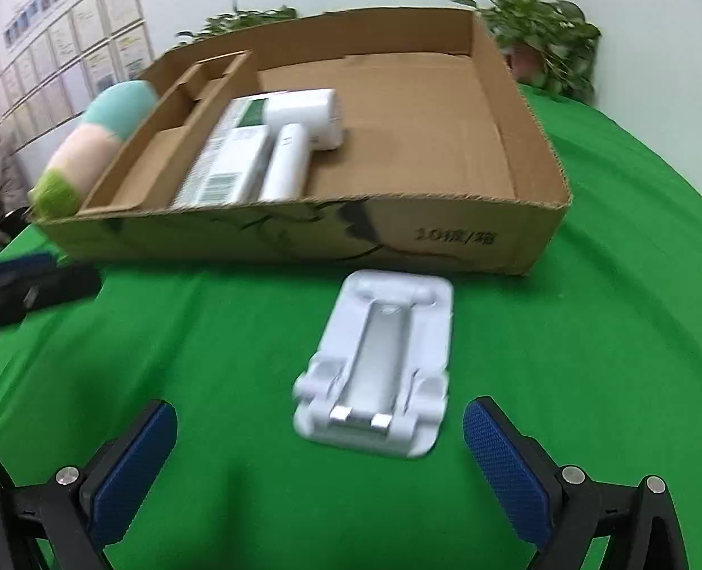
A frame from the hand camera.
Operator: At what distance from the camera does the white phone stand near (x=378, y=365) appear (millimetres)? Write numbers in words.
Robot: one hundred fifty-four millimetres
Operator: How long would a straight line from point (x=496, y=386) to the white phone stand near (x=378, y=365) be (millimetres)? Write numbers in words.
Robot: sixty-six millimetres
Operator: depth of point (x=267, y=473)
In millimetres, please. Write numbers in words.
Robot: one hundred forty-three millimetres
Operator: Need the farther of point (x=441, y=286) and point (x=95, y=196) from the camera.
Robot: point (x=95, y=196)
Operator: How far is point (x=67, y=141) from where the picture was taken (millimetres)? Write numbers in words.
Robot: two hundred thirty-five millimetres
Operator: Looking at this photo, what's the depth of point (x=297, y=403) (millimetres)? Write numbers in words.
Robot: one hundred seventy millimetres
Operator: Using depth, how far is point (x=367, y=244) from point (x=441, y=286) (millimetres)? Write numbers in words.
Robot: fifty-two millimetres
